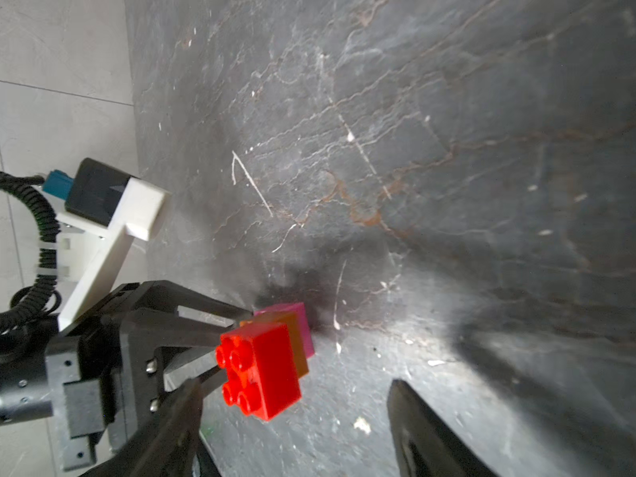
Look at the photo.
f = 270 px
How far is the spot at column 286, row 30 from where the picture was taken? Roughly 6.1 inches from the viewpoint.
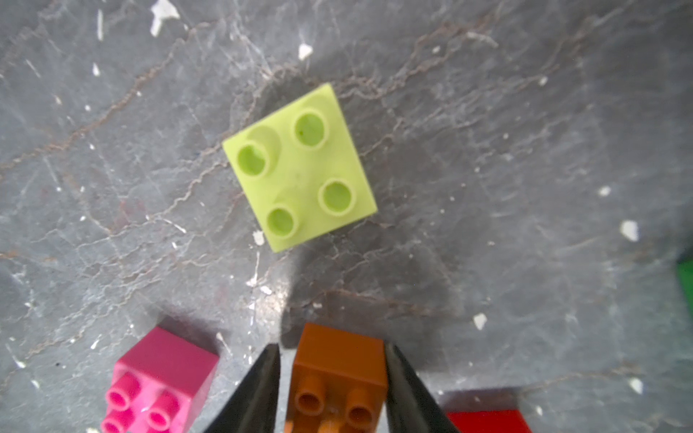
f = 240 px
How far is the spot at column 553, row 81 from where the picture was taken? Roughly 2.7 inches from the viewpoint.
